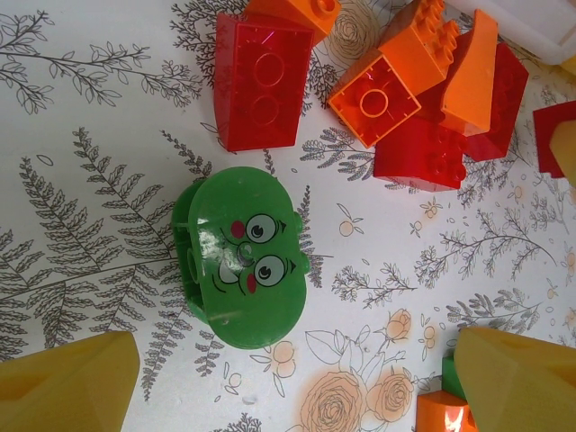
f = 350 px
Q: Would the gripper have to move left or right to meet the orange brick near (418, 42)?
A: Right
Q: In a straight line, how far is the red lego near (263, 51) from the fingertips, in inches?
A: Approximately 4.0 in
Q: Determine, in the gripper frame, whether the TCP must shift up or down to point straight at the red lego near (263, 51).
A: Up
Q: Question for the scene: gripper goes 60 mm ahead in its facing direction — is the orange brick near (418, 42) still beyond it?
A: Yes
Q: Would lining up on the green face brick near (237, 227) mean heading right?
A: No
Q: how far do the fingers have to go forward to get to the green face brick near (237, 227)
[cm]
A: Approximately 3.5 cm
